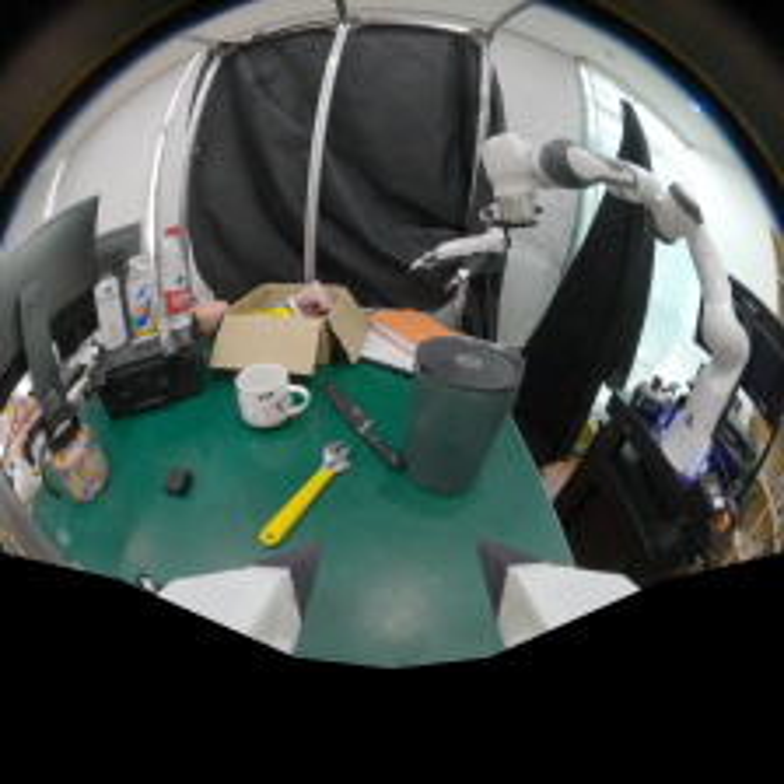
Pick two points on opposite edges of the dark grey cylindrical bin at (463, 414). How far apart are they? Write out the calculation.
Actual span ~ 10.9 cm
Edge pixels: (412, 409), (503, 421)
Span in the image = sqrt((503 - 412)**2 + (421 - 409)**2) = 92 px
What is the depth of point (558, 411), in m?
1.287
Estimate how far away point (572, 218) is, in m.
1.183
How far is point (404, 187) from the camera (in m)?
0.793
